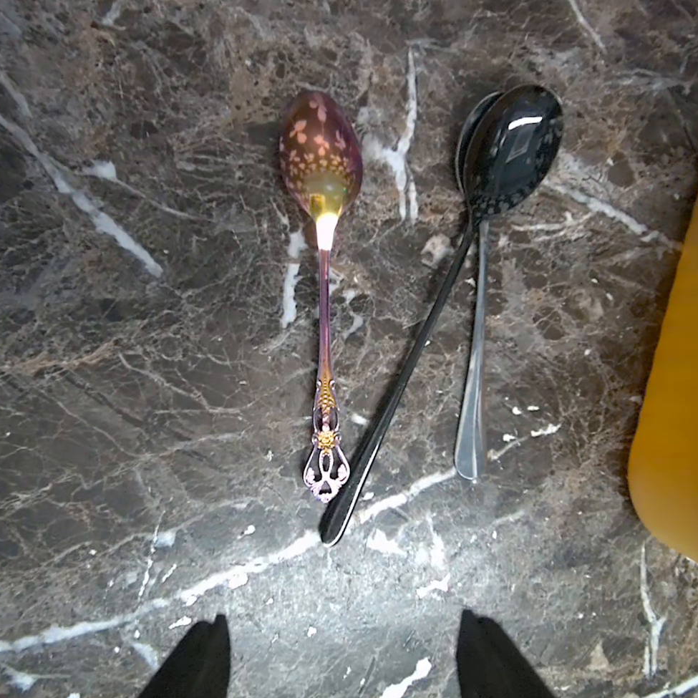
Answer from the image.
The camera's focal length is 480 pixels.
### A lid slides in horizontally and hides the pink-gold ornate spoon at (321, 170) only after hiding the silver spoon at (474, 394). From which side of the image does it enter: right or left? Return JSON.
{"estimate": "right"}

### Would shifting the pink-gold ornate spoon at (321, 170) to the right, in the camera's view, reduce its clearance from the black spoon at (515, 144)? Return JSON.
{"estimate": "yes"}

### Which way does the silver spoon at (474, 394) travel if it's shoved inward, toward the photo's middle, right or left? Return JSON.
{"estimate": "left"}

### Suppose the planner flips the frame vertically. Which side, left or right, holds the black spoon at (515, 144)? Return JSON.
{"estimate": "right"}

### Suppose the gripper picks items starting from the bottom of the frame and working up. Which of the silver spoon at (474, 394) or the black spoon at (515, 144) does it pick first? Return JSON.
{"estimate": "the silver spoon"}

